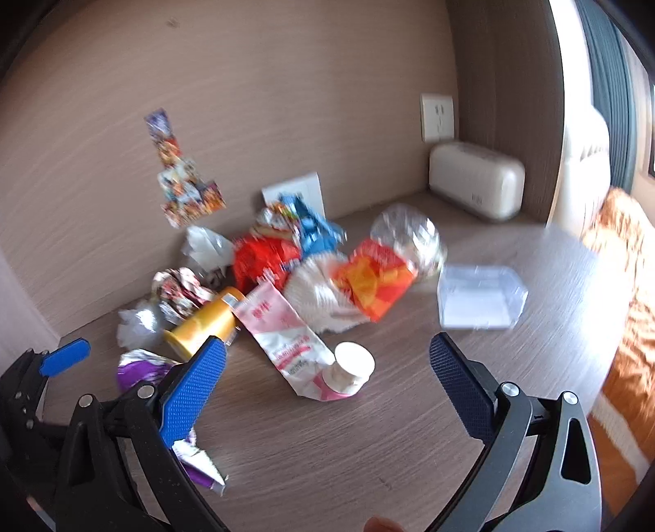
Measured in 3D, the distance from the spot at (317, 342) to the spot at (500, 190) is 0.333 m.
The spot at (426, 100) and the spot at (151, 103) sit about 0.427 m from each other.
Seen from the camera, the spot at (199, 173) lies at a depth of 0.283 m.
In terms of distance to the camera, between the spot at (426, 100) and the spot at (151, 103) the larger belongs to the spot at (426, 100).
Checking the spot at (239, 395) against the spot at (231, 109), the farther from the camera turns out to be the spot at (231, 109).
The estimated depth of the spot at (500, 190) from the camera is 0.298 m.
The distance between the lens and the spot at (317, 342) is 0.226 m.
